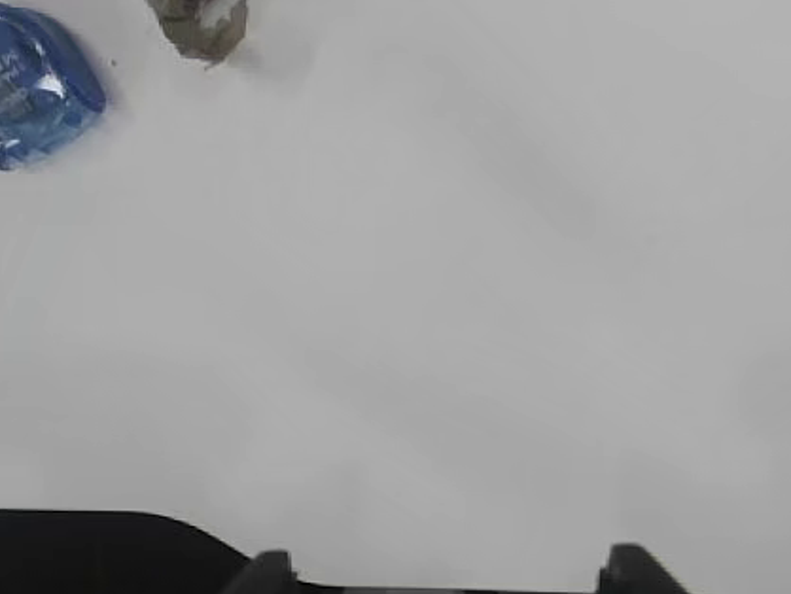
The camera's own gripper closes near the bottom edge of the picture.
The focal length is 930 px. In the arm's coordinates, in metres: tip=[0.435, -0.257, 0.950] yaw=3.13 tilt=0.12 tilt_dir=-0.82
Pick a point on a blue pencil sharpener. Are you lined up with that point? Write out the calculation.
Blue pencil sharpener: pixel (19, 89)
Where the gripper would land: (477, 287)
Error right in the picture ≈ -0.121 m
Error up in the picture ≈ 0.054 m
Picture right, in the arm's axes = (cos(yaw), sin(yaw)) = (cos(3.13), sin(3.13)) = (-1.000, 0.012)
Picture up, in the arm's axes = (-sin(yaw), cos(yaw)) = (-0.012, -1.000)
Move = error right × picture right + error up × picture up = -0.121 × (-1.000, 0.012) + 0.054 × (-0.012, -1.000) = (0.120, -0.055) m
Target = tip + move = (0.435, -0.257) + (0.120, -0.055) = (0.555, -0.312) m
Length of the move = √(0.120² + (-0.055)²) = 0.132 m
Lined up (within 0.02 m)? 0.132 ≥ 0.02, so no
